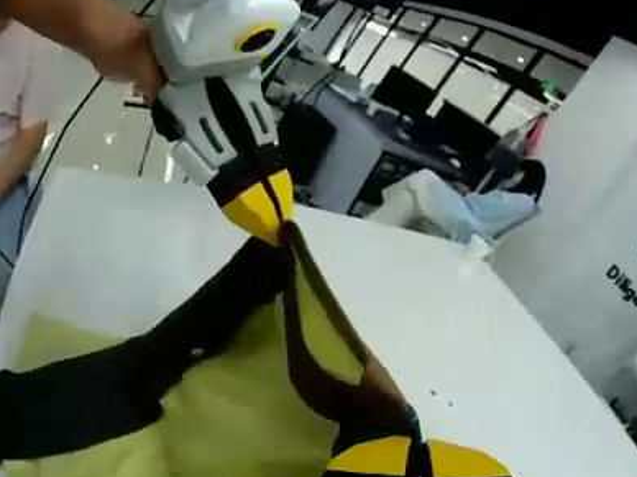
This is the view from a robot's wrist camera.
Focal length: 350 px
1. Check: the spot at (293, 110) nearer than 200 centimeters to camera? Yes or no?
no
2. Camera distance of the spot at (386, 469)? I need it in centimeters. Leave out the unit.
7.5
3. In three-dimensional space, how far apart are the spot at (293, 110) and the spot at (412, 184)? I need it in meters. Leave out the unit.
1.262
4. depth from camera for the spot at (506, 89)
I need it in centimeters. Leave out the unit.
324.1
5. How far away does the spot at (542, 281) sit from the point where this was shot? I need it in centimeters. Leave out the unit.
222.2
